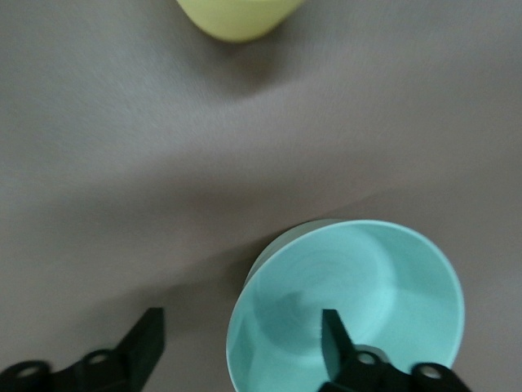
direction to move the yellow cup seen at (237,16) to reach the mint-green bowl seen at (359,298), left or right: right
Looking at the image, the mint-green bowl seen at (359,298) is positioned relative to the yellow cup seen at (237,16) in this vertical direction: down.
